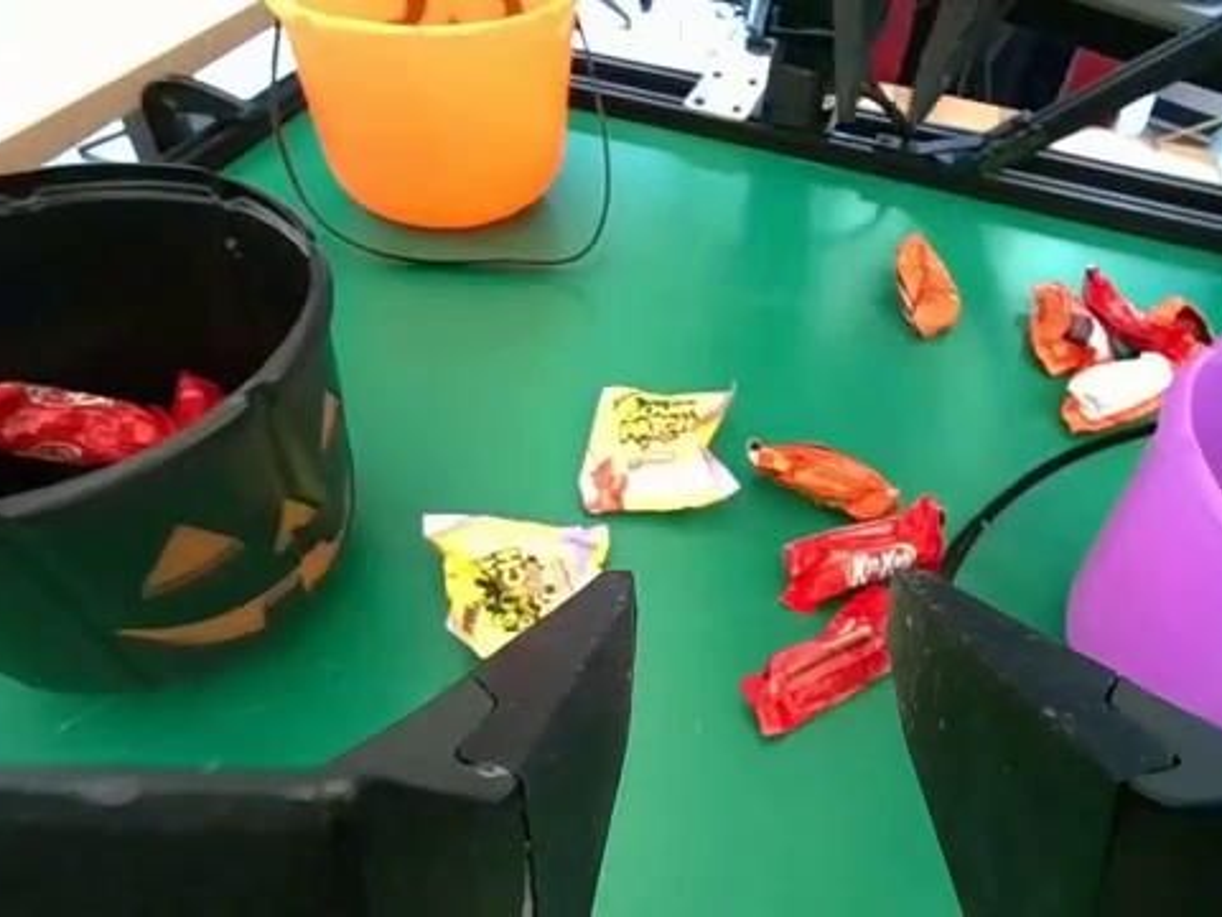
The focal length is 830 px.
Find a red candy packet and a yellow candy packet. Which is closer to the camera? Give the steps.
Red candy packet: pixel (836, 663), depth ≈ 32.5 cm
Yellow candy packet: pixel (655, 472), depth ≈ 38.4 cm
Depths: 32.5 < 38.4
Closer: red candy packet
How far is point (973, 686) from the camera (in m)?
0.078
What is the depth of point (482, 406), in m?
0.425
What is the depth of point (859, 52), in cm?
32.4
